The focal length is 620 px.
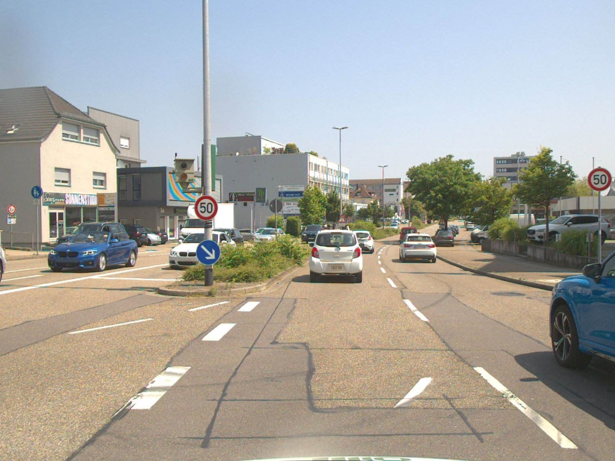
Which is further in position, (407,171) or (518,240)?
(407,171)

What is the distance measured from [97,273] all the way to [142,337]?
42.9ft

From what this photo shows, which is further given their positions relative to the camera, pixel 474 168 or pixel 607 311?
pixel 474 168

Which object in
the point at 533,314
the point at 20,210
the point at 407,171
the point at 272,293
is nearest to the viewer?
the point at 533,314

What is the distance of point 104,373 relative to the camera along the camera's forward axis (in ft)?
22.0

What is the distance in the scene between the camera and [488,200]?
45.6 m

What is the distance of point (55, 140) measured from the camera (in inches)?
1895

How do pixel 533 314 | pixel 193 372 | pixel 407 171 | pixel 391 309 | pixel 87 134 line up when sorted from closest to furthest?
1. pixel 193 372
2. pixel 533 314
3. pixel 391 309
4. pixel 87 134
5. pixel 407 171

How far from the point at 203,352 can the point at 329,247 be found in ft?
34.0

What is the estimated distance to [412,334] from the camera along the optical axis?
9405 mm

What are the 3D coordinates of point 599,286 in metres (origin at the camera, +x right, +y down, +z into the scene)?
(3.09, 0.57, 6.47)

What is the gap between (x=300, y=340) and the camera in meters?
8.83

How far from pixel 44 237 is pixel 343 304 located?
39222 millimetres

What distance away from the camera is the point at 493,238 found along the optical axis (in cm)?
4208

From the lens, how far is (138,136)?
74658 millimetres

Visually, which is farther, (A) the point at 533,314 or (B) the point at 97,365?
(A) the point at 533,314

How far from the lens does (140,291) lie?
50.4 feet

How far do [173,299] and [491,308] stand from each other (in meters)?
7.04

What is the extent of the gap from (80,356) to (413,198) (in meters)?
70.8

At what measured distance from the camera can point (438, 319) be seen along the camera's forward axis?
11.2 meters

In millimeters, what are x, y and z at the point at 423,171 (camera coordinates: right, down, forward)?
(12393, -6066, 65999)

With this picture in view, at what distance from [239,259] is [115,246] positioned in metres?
5.99

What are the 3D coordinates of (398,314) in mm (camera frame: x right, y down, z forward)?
(1737, 1517, 11737)
